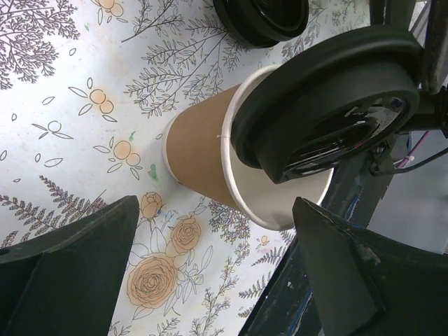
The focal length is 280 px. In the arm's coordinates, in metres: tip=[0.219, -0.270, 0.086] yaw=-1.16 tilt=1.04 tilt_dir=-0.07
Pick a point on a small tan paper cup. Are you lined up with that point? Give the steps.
Small tan paper cup: at (200, 158)
Going straight down, the gripper lands at: (216, 203)
Gap right in the picture ≈ -0.011 m
Gap up in the picture ≈ 0.024 m
Picture right, in the arm's axes = (cos(yaw), sin(yaw)) = (cos(-1.16), sin(-1.16)) = (0.399, -0.917)
Picture up, in the arm's axes = (-sin(yaw), cos(yaw)) = (0.917, 0.399)
Move = gap right × picture right + gap up × picture up = -0.011 × (0.399, -0.917) + 0.024 × (0.917, 0.399) = (0.018, 0.020) m
Goal = tip + move = (0.219, -0.270) + (0.018, 0.020) = (0.237, -0.250) m
Length of the move = √(0.018² + 0.020²) = 0.027 m
Lined up (within 0.02 m)? 0.027 ≥ 0.02, so no
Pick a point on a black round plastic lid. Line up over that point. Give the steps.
Black round plastic lid: at (329, 99)
Going straight down, the gripper lands at: (216, 203)
Gap right in the picture ≈ -0.004 m
Gap up in the picture ≈ 0.042 m
Picture right, in the arm's axes = (cos(yaw), sin(yaw)) = (cos(-1.16), sin(-1.16)) = (0.399, -0.917)
Picture up, in the arm's axes = (-sin(yaw), cos(yaw)) = (0.917, 0.399)
Move = gap right × picture right + gap up × picture up = -0.004 × (0.399, -0.917) + 0.042 × (0.917, 0.399) = (0.037, 0.020) m
Goal = tip + move = (0.219, -0.270) + (0.037, 0.020) = (0.256, -0.250) m
Length of the move = √(0.037² + 0.020²) = 0.042 m
Lined up before the move (within 0.02 m)? 0.042 ≥ 0.02, so no
